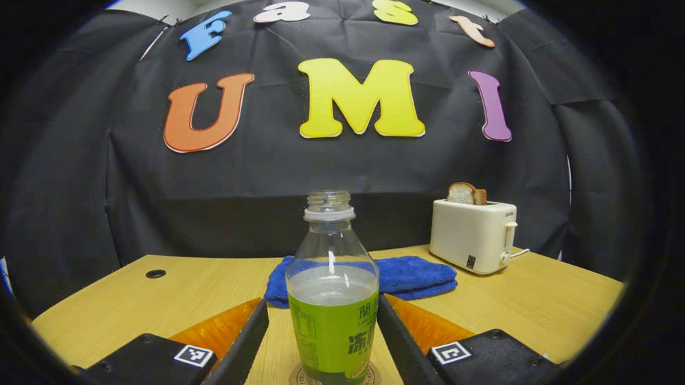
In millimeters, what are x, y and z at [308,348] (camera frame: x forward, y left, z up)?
(107, 19, -113)

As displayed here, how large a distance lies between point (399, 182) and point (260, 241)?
38.1cm

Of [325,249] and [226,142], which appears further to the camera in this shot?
[226,142]

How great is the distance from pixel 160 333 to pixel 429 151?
28.16 inches

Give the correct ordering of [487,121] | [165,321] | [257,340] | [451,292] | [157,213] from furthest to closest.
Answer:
1. [487,121]
2. [157,213]
3. [451,292]
4. [165,321]
5. [257,340]

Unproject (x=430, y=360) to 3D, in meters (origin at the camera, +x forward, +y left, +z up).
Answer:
(0.061, -0.041, -0.078)

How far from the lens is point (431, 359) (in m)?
0.060

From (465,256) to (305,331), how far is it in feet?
1.356

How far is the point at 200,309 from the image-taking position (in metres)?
0.243

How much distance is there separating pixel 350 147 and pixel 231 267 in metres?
0.430

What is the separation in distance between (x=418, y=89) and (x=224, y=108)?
21.69 inches

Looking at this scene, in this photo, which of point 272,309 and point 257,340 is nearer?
point 257,340

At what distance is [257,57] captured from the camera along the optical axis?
0.512m

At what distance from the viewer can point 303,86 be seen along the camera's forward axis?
516 mm

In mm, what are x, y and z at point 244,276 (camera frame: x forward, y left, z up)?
(384, 198, -194)

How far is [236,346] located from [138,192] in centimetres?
65.3

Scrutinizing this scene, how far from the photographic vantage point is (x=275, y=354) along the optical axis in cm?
17.6

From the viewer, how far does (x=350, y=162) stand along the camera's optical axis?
51.9 cm

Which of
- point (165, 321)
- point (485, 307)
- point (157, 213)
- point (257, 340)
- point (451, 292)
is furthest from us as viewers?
point (157, 213)

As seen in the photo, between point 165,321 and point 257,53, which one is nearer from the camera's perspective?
point 165,321

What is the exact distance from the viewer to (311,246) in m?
0.119

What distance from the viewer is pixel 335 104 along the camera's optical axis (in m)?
0.523

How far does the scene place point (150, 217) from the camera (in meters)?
0.443
